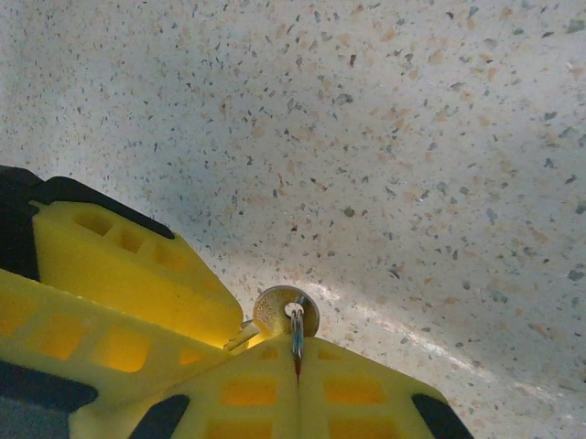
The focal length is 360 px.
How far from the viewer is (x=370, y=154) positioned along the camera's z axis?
0.113 meters

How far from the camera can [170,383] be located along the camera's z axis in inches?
2.85

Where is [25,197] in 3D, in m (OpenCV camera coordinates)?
(-0.072, -0.007, 0.094)

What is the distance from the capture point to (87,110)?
7.90 inches

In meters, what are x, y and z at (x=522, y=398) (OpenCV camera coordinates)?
(0.063, 0.048, 0.098)

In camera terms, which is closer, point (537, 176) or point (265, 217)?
point (537, 176)

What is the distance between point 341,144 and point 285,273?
0.174ft

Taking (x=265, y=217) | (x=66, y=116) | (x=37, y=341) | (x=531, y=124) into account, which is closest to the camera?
(x=37, y=341)

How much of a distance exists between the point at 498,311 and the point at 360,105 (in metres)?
0.073

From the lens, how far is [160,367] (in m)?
0.073

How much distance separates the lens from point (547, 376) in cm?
9.4

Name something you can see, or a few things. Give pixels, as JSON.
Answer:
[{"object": "thin wire ring", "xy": [298, 327]}]

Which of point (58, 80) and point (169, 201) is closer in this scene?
point (169, 201)

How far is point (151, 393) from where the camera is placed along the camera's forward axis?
6.9 cm

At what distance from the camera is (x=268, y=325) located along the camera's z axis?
0.092 m

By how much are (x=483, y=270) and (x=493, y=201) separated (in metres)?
0.019

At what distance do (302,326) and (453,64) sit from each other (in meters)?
0.081

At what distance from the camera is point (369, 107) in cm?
11.2
